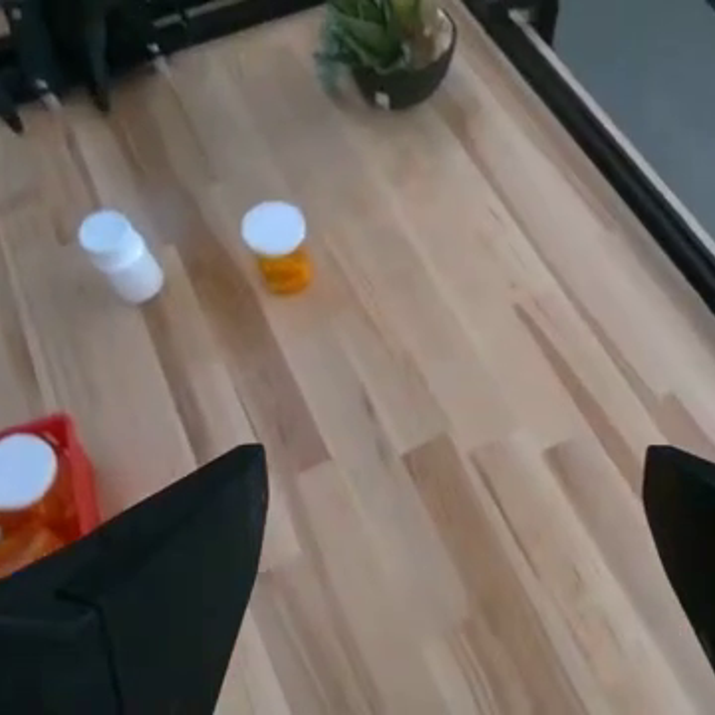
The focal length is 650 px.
Query: Is the unlabeled orange pill bottle at (277, 219) within 40 mm of the gripper's line of approach?
Result: No.
Query: How much more forward travel do the fingers need to be level with the unlabeled orange pill bottle at (277, 219), in millimetres?
Result: 378 mm in the pointing direction.
